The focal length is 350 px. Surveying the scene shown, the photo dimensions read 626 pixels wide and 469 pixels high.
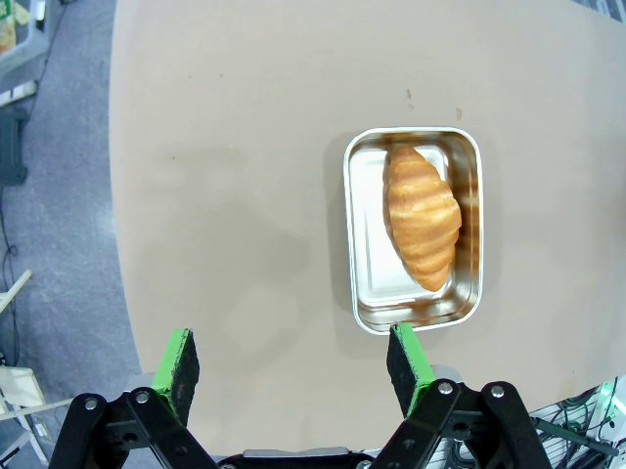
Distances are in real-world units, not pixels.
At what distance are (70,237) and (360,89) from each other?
1.407 m

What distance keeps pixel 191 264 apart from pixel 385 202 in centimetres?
21.1

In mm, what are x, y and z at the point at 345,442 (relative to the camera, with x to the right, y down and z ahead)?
(53, 261, 412)

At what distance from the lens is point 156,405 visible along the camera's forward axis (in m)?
0.088

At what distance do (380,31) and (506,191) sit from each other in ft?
0.723

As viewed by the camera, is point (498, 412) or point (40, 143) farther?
point (40, 143)

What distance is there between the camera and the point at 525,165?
344 mm

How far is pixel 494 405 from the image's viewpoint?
8.4 cm

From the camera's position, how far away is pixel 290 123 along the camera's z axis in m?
0.336

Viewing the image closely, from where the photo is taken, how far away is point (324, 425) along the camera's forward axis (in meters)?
0.404

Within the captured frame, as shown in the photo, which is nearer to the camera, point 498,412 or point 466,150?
point 498,412

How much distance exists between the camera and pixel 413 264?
0.335m

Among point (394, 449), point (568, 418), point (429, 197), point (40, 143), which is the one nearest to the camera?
point (394, 449)

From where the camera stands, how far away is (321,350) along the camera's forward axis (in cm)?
38.2

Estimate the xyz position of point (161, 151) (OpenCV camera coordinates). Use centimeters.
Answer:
(-14.8, -9.3, 33.8)

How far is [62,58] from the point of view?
112.9 centimetres

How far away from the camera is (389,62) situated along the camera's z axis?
0.324 metres

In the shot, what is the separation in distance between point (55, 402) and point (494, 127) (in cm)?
211.9

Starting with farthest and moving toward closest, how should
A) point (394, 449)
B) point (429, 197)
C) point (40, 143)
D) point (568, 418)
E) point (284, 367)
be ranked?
point (40, 143)
point (568, 418)
point (284, 367)
point (429, 197)
point (394, 449)

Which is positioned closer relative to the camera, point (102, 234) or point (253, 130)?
point (253, 130)

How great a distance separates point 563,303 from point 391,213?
288 mm

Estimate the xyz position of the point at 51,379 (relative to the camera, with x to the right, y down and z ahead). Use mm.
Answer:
(-1296, 703, 1389)

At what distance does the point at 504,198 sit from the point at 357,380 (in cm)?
26.7
